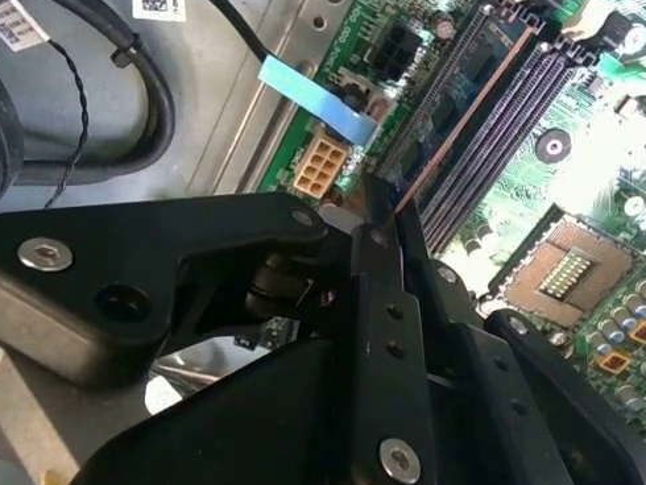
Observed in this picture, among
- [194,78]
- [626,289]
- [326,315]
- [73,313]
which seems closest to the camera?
[73,313]

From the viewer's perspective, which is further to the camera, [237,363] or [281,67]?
[237,363]

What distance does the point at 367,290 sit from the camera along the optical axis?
0.311 feet

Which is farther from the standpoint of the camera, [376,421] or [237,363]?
[237,363]

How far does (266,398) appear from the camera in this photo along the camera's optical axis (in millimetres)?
74

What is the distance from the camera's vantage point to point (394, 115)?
161 millimetres

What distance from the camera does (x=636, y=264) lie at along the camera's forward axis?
0.623ft

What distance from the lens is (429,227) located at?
0.179 m

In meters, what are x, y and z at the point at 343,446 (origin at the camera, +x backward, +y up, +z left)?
(-0.064, -0.025, -0.003)

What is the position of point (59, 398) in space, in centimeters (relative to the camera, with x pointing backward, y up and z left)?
(-6.7, -1.9, 3.2)

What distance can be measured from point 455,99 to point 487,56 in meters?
0.015

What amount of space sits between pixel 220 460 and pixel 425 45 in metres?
0.128

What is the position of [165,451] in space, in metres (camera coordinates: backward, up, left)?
(-0.061, -0.024, 0.018)

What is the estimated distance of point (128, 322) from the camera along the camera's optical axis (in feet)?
0.230

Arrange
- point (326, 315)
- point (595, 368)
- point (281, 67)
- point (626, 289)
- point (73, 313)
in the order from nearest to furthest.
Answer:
1. point (73, 313)
2. point (326, 315)
3. point (281, 67)
4. point (626, 289)
5. point (595, 368)

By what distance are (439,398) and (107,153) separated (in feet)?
0.493

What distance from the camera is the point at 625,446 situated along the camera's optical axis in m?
0.086

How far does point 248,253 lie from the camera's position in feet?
0.321

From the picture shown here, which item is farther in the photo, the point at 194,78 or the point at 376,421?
the point at 194,78

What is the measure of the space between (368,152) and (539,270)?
8.2 cm

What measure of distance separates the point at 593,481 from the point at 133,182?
168mm

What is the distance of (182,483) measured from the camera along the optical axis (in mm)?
59

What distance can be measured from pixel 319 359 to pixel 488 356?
3.0 centimetres
